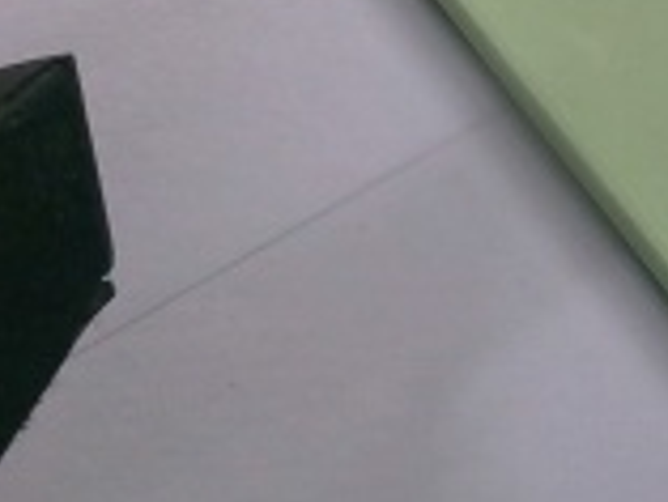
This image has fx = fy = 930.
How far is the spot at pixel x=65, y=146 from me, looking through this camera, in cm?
8.7

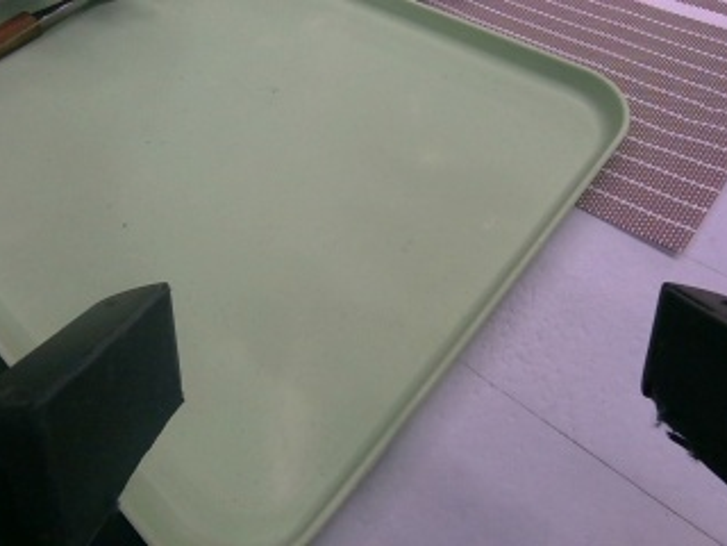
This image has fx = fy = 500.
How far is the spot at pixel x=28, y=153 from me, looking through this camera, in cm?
26.7

